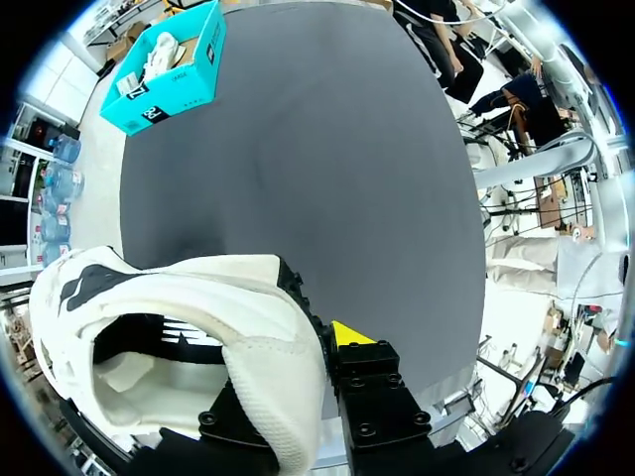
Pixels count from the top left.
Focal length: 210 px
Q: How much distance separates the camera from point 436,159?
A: 446 mm.
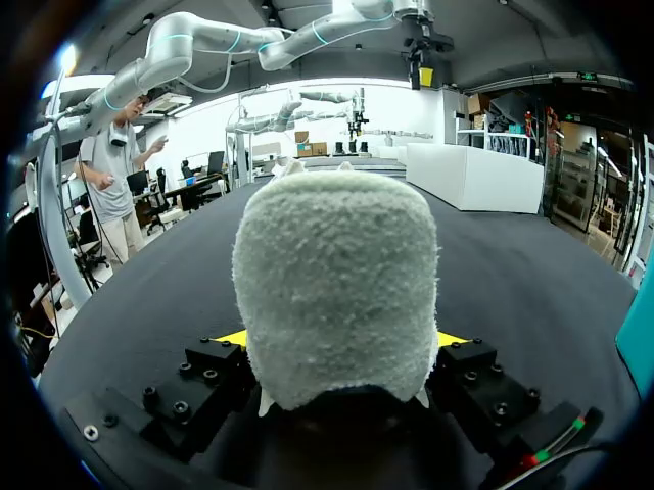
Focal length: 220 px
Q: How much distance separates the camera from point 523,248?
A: 248 mm.
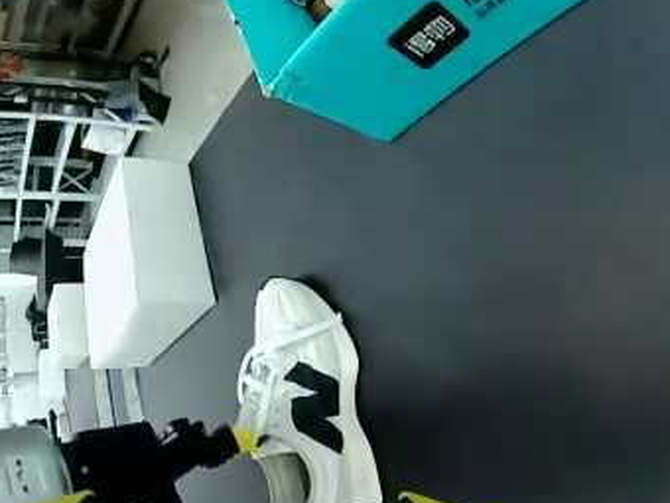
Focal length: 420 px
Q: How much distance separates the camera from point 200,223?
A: 721 mm.
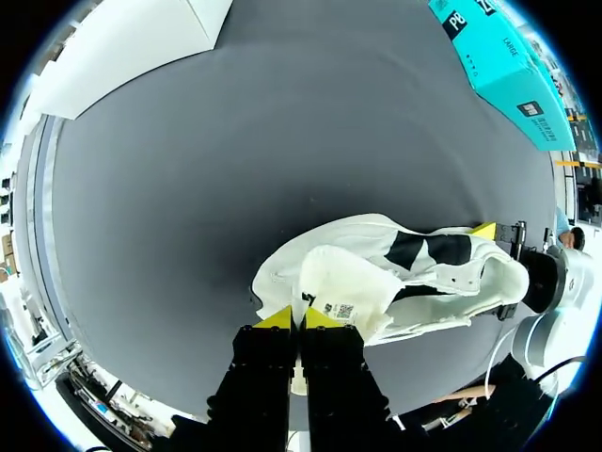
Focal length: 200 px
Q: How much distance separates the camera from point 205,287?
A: 201 mm.
